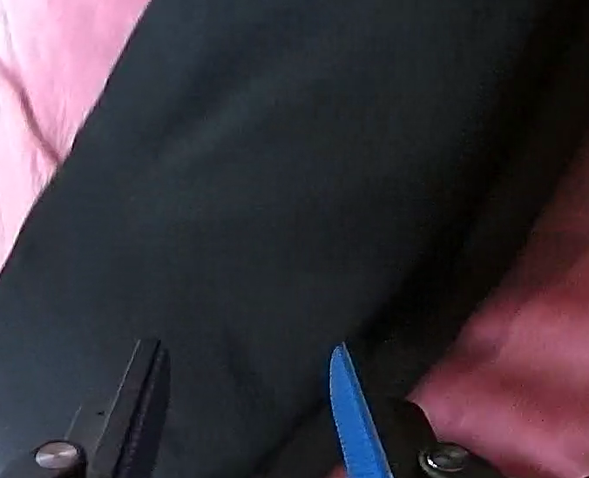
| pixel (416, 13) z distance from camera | 13.9 centimeters. |
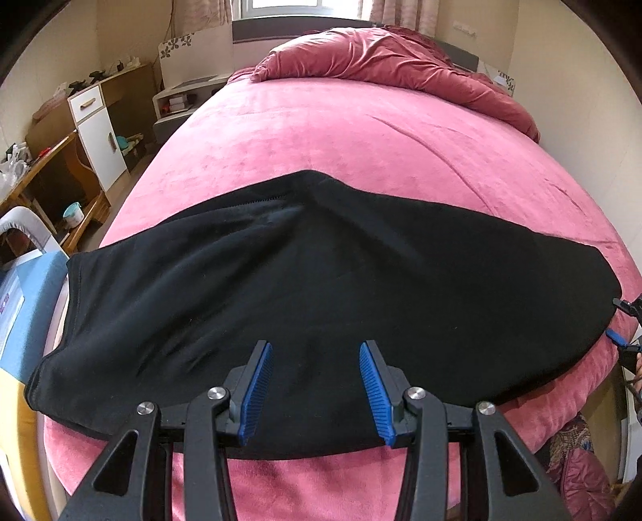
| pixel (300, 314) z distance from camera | 17.5 centimeters. |
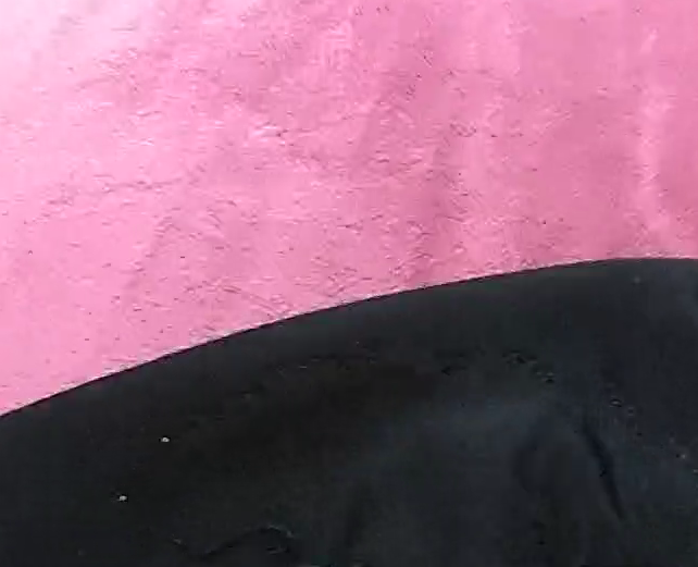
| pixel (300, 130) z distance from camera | 21.0 centimeters. |
